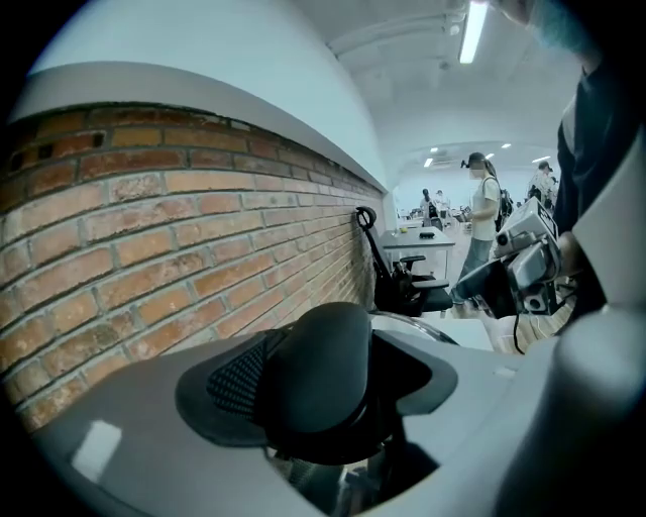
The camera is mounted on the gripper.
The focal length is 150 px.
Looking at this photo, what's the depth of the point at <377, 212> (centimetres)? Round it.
I'd estimate 192 cm.

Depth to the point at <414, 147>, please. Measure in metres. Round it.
Depth: 1.97 m.

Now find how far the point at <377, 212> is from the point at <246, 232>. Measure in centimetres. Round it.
Around 189 cm.

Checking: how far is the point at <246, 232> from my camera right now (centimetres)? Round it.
38 cm.

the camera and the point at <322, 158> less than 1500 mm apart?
Yes

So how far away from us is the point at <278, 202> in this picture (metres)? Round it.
It's 0.48 m away.

